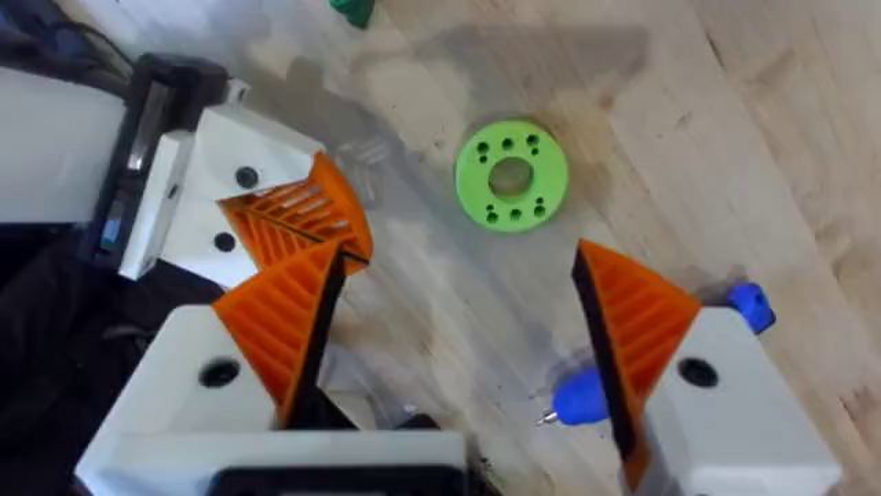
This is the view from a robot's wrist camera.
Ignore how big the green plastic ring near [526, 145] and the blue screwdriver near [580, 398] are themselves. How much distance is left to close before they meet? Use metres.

0.150 meters

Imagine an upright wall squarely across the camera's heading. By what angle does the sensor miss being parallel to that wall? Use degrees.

68 deg

